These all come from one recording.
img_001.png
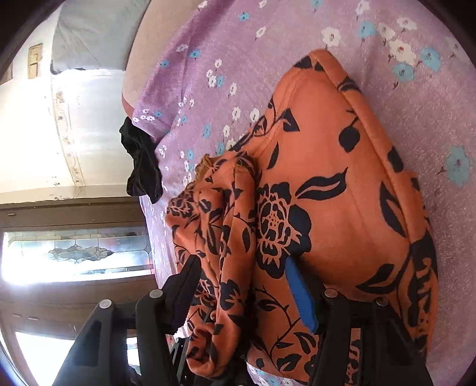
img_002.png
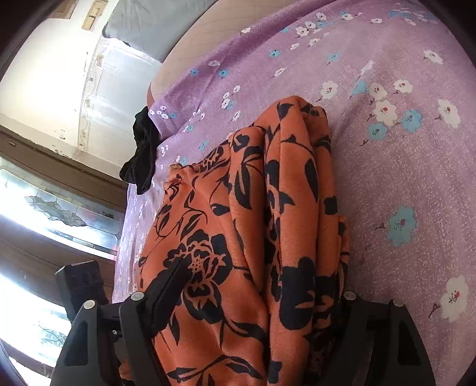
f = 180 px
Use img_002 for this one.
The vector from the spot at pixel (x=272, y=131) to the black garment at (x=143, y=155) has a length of 0.623 metres.
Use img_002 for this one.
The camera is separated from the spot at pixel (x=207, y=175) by 0.147 metres.
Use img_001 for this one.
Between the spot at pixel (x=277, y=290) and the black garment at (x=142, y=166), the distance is 0.606 metres.
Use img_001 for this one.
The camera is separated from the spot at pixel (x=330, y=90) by 0.085 metres.
